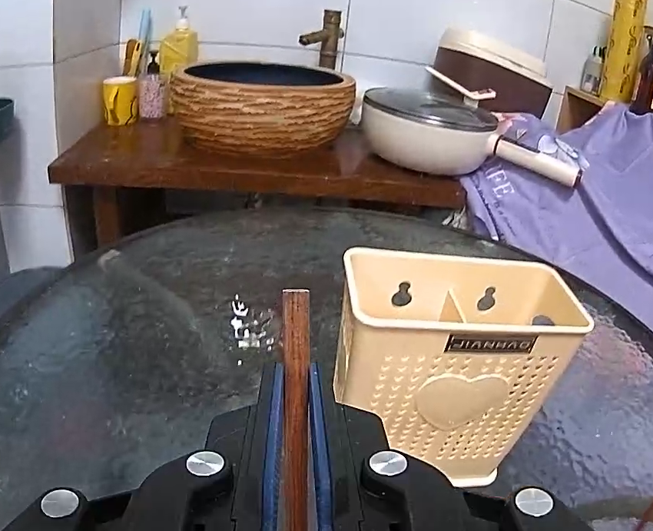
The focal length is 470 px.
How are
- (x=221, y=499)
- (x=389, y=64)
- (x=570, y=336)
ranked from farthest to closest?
(x=389, y=64)
(x=570, y=336)
(x=221, y=499)

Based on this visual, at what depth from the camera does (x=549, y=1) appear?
110.1 cm

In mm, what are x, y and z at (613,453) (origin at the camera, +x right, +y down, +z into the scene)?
(264, 171, 348)

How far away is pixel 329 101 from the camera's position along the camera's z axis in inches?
32.78

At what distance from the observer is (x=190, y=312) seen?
0.457 metres

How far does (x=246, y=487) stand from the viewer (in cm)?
7.6

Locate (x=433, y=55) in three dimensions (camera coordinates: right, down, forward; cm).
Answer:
(29.8, -56.6, 117.1)

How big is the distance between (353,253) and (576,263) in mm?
691

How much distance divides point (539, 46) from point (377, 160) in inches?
28.20

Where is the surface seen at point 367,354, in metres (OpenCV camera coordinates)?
(0.021, 0.045, 0.235)

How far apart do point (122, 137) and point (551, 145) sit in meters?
0.887

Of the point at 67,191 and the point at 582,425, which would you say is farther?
the point at 67,191

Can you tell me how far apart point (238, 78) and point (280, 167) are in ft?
1.163

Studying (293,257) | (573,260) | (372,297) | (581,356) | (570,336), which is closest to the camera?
(570,336)

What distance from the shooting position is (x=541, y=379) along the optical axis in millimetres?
256

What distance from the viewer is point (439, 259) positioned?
0.948ft

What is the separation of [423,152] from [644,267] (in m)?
0.477

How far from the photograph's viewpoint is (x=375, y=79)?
3.905ft

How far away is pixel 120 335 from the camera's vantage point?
1.350 feet

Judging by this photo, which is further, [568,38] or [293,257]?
[568,38]

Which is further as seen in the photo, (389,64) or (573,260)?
(389,64)

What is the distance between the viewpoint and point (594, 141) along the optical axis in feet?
3.317

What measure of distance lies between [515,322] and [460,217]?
607mm
